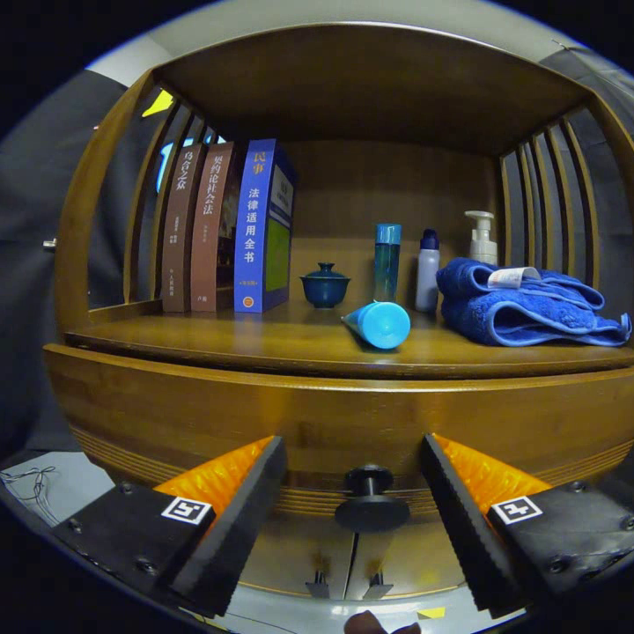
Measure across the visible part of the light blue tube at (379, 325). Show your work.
Physical span ~ 3.3 cm
Opposite edges: (360, 336), (405, 312)
Span in the image = sqrt((405 - 360)**2 + (336 - 312)**2) = 51 px
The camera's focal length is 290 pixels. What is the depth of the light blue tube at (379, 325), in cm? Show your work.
Depth = focal length * physical span / span in the image = 290 * 3.3 / 51 = 18.8 cm
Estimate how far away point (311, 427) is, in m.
0.14
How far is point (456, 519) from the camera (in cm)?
7.6
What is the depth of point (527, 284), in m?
0.22
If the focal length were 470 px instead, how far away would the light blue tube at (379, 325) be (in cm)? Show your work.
Depth = focal length * physical span / span in the image = 470 * 3.3 / 51 = 30.4 cm
